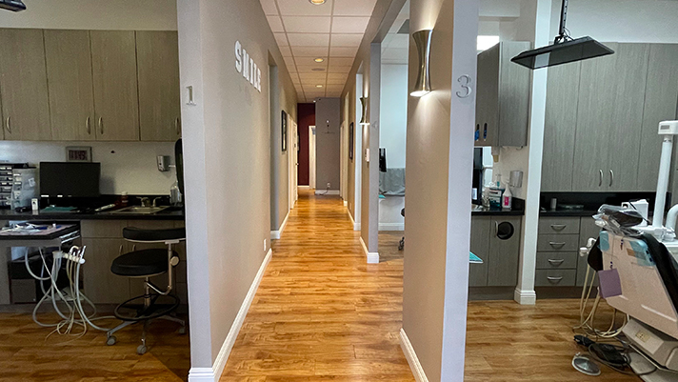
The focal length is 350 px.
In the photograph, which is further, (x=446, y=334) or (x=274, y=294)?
(x=274, y=294)

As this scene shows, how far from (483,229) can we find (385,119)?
3.27 metres

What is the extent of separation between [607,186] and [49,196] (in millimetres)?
5256

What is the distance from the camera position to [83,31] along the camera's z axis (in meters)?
2.95

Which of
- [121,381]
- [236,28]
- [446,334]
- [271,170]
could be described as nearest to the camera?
[446,334]

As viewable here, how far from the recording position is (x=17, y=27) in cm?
316

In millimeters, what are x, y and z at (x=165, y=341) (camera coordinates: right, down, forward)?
(-1284, 1106, 2568)

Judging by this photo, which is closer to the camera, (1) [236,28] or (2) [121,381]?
(2) [121,381]

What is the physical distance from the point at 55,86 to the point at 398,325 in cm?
360

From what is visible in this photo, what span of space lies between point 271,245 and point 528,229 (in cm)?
334

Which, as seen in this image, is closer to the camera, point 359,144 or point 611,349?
point 611,349

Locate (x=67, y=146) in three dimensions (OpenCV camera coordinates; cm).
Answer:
(-266, -44, 333)

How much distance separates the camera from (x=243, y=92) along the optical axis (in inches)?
110

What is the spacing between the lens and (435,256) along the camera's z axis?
1844mm

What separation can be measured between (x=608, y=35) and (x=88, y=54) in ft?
16.2

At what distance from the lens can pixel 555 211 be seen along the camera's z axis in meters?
3.36

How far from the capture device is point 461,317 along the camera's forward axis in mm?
1706

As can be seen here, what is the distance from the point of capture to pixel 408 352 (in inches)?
92.8

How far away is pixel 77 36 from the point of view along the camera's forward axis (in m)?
2.95

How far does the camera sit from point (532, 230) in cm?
323

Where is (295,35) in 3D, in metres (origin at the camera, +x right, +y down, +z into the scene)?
(-0.58, -2.06, 4.52)

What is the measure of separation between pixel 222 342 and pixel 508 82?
3.19 meters

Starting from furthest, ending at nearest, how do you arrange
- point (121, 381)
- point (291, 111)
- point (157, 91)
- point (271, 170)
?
point (291, 111), point (271, 170), point (157, 91), point (121, 381)
